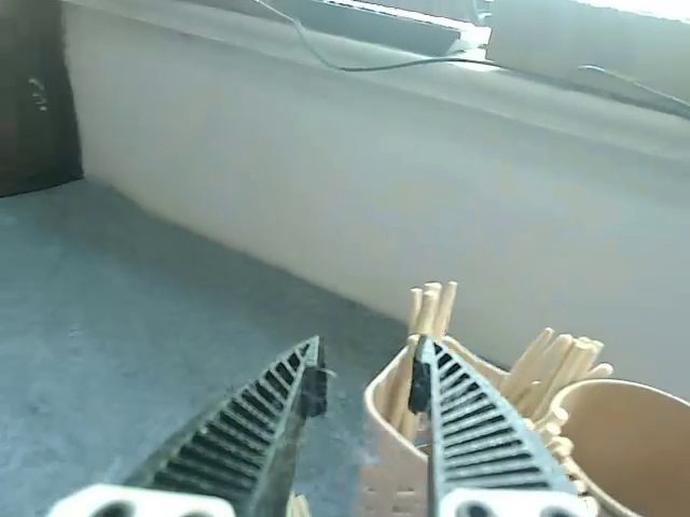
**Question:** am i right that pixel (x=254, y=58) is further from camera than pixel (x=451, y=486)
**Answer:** Yes

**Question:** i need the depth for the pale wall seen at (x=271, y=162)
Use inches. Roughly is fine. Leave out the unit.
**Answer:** 21

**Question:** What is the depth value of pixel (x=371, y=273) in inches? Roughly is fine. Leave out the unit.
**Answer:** 21

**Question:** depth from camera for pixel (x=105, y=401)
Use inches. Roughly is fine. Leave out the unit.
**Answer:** 15

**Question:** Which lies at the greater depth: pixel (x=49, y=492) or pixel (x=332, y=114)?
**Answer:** pixel (x=332, y=114)

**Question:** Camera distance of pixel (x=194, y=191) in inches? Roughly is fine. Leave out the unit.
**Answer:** 24

